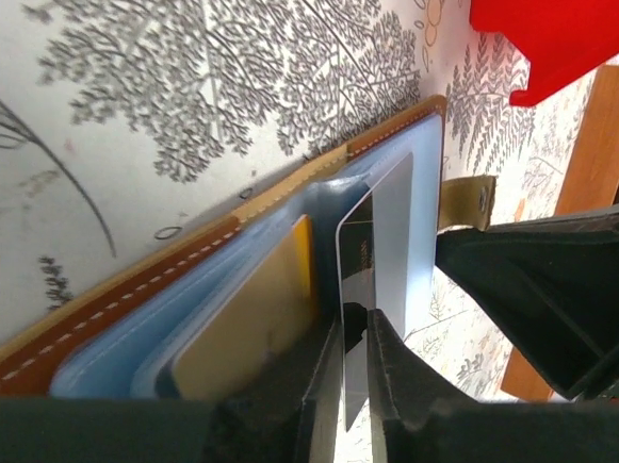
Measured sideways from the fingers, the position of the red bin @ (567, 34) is 7.2cm to the right.
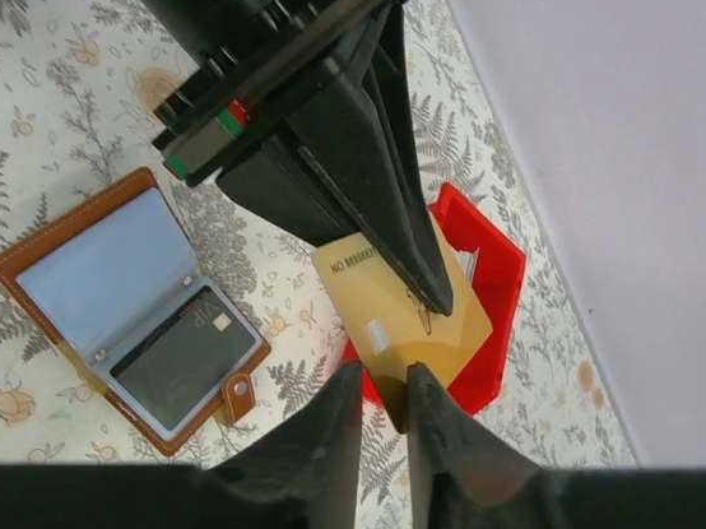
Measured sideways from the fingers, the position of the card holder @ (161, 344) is 14.2cm to the left.
